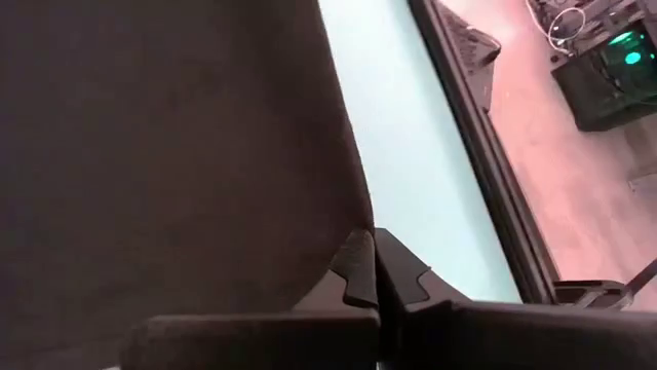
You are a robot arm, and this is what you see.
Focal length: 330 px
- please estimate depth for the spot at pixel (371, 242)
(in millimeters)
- Around 92 mm.
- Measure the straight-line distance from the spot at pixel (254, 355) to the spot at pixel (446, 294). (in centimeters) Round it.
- roughly 4 cm
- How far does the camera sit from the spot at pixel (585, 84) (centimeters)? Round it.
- It's 223 cm away.
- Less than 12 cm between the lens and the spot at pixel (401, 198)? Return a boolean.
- false
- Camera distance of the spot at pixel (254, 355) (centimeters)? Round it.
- 4 cm from the camera.
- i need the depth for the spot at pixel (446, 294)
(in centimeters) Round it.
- Looks like 6 cm.
